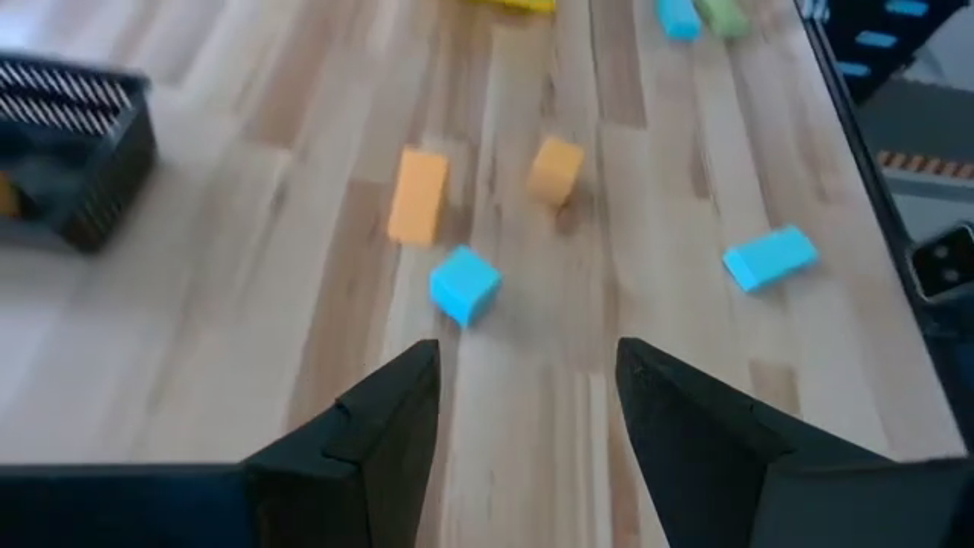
So if I just push forward from here, do I pass within 0.9 in of the small teal cube at (464, 279)?

No.

Measure the sideways offset of the orange block at (423, 168) from the jaws. (in inches)

Left by 2 in.

How far in front of the tool tip does the orange block at (423, 168) sit along the tool axis, ignoring sideways offset (inches)?

8 in.

